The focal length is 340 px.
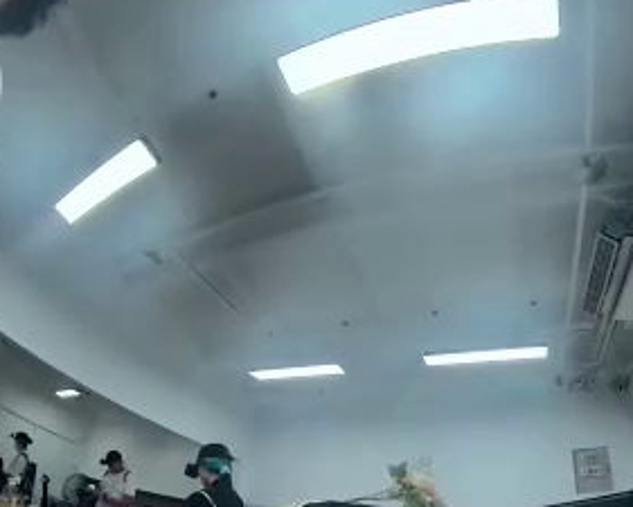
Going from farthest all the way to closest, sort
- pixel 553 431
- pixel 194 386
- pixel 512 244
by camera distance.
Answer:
pixel 194 386
pixel 553 431
pixel 512 244

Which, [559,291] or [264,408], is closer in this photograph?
[559,291]

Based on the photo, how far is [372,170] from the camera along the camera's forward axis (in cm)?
274.1

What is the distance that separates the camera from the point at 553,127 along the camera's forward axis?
6.625 feet

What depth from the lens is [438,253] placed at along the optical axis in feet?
9.90

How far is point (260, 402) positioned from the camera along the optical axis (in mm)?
5548

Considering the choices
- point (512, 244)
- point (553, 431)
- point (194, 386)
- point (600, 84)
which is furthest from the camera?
point (194, 386)

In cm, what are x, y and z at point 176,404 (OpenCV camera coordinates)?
(-201.5, 188.1, 459.5)

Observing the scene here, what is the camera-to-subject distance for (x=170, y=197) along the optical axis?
3.48 m

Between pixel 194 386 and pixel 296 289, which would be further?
pixel 194 386

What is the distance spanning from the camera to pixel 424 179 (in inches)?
102.51

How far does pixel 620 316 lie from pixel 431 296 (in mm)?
1891

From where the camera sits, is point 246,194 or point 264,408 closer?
point 246,194

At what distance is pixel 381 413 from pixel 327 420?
84.9cm

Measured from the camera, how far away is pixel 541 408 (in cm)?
328.9

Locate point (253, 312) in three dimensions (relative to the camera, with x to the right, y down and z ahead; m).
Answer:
(-0.763, 0.671, 4.299)

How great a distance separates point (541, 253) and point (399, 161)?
1.50m

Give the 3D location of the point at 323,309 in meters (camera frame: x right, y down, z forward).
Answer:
(0.062, 0.627, 3.987)

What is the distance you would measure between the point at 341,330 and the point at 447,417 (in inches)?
71.59

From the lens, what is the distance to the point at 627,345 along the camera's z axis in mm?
2613

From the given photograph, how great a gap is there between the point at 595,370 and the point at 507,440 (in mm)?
1472

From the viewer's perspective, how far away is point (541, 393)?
3424 millimetres

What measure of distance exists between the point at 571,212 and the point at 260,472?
208.18 inches
